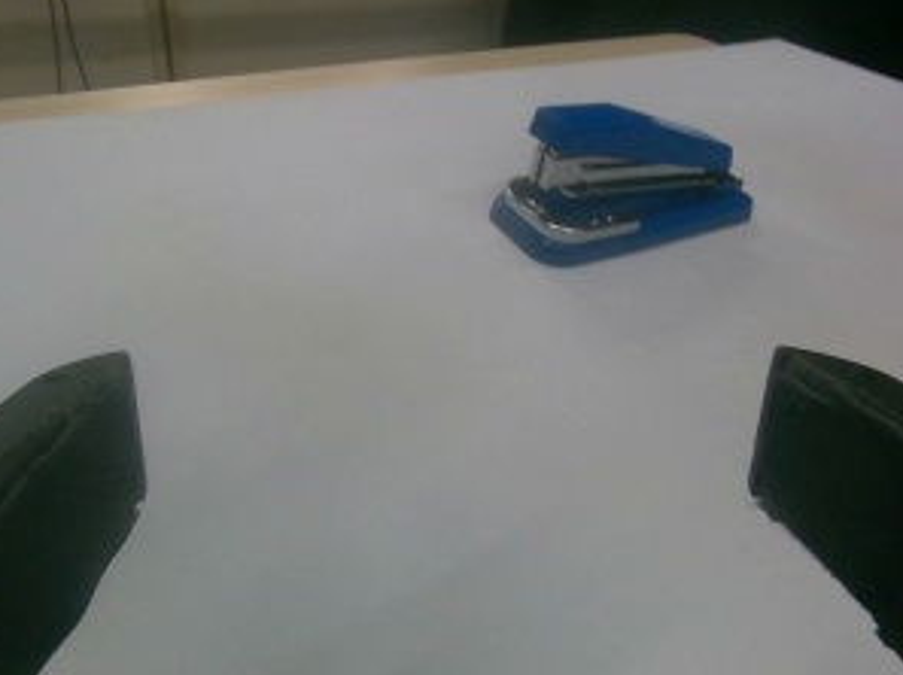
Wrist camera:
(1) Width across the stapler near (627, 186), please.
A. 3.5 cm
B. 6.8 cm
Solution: B
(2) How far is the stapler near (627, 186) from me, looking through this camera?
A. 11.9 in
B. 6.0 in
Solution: A
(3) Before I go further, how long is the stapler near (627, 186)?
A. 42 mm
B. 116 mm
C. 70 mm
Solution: B
